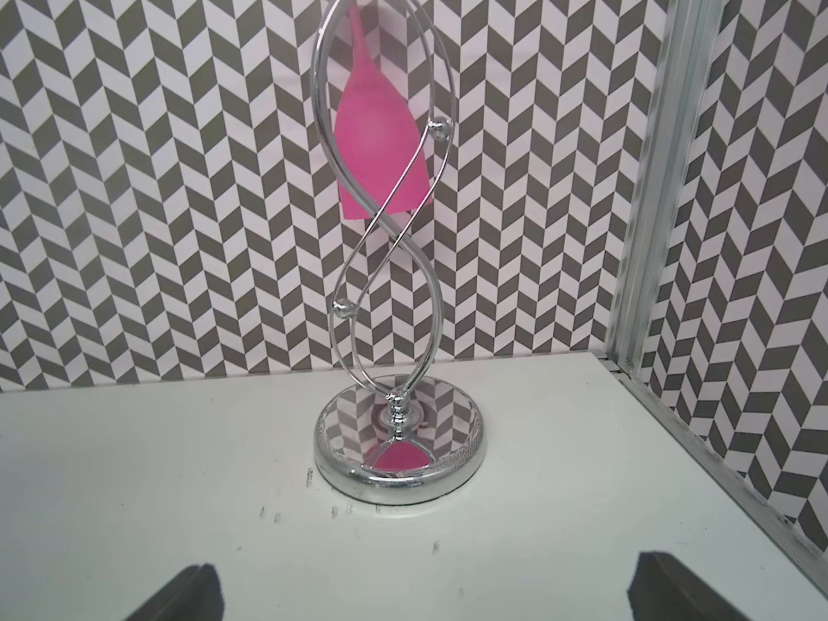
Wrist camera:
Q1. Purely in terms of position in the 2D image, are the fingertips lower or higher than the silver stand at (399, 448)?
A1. lower

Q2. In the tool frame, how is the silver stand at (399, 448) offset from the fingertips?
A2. right by 0.3cm / down by 13.1cm / forward by 19.8cm

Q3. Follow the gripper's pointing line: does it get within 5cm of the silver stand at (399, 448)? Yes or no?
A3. no

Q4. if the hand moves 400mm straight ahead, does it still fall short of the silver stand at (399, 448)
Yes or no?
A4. no

